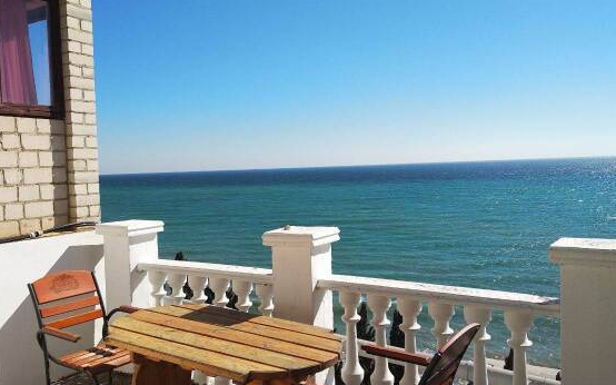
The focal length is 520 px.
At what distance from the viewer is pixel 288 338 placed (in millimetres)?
2795

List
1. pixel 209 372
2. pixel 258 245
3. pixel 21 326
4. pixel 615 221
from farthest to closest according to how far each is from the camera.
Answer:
pixel 615 221, pixel 258 245, pixel 21 326, pixel 209 372

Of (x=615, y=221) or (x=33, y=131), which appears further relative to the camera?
(x=615, y=221)

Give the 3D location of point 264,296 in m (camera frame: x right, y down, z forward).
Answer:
(-0.31, 0.74, 3.69)

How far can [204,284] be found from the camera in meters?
4.10

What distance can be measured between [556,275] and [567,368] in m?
31.7

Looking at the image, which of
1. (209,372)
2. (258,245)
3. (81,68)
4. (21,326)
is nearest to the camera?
(209,372)

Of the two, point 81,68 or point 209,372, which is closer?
point 209,372

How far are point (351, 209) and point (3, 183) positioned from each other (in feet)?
217

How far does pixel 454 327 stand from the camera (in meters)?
18.6

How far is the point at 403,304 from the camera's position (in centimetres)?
320

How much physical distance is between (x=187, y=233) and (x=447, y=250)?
2458 cm

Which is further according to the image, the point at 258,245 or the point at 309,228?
the point at 258,245

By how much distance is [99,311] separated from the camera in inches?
161

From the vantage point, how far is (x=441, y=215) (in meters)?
62.7

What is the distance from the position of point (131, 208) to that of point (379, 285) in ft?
253

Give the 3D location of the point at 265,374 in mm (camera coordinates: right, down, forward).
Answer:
(-193, 818, 2340)

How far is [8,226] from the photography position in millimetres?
4696

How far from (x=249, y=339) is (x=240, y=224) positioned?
53.5 m

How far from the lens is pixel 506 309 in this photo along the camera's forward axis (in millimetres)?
2822

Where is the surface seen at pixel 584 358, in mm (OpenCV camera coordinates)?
(1354, 815, 2577)

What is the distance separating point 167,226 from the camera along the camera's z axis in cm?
5636

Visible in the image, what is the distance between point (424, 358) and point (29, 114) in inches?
168
